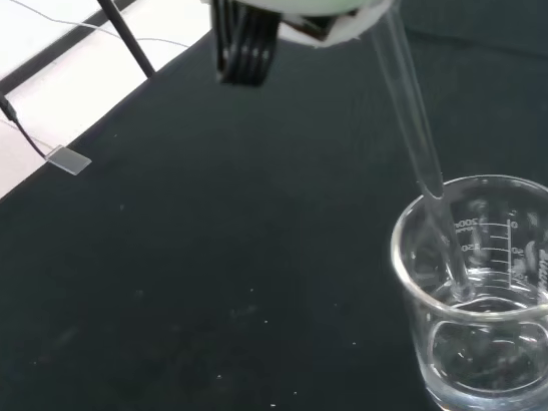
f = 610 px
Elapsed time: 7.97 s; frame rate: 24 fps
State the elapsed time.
7.97 s

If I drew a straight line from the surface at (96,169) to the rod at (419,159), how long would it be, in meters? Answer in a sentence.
The segment joining the surface at (96,169) and the rod at (419,159) has a length of 0.248 metres.

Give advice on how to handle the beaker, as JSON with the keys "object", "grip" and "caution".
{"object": "clear beaker", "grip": "hold gently around the outer wall below the rim", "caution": "it may be fragile, so avoid squeezing hard and keep it upright"}

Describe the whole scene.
A clear beaker with white markings stands on a dark surface at the right, with a clear, tube-like rod reaching down into it. Part of a pale green and black device is visible at the top edge. At the upper left there is a bright white area with a dark bar, thin wires and a small clear tab lying at the edge of the dark surface.

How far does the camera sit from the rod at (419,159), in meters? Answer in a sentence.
Relative to the camera, the rod at (419,159) sits at a depth of 0.390 metres.

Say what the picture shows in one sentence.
A clear rod-like tube extends down into a transparent graduated beaker on a dark surface.

